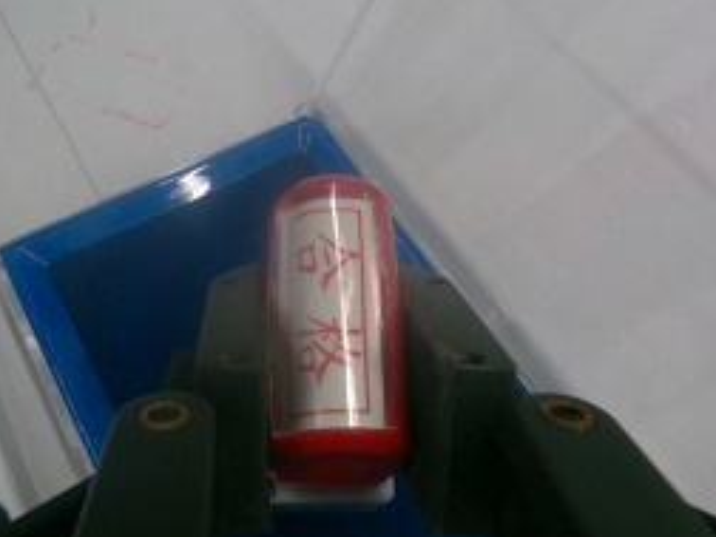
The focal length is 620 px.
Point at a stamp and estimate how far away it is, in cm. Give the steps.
Position in the image: (333, 328)
Endpoints: (329, 177), (340, 487)
Span in pixels = √((340 - 329)² + (487 - 177)²) = 310 px
Real span ≈ 4.7 cm
Distance = focal length × real span / span in pixels = 620 × 4.7 / 310 = 9.4 cm
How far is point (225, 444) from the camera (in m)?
0.076
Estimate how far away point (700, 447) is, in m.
0.141
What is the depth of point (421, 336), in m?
0.082
